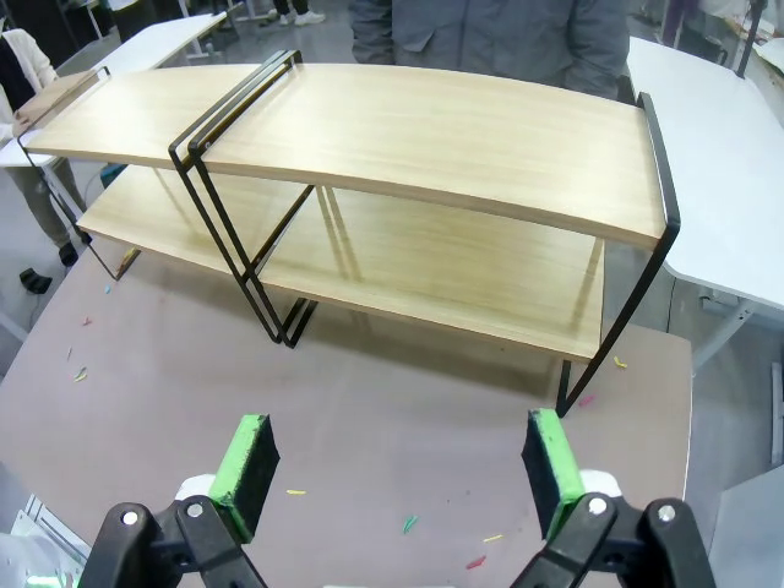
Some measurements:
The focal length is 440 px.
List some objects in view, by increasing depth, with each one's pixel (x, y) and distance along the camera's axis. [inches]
white table: [724, 145], 32.2 in
white table: [157, 43], 62.6 in
white shoe: [301, 20], 125.4 in

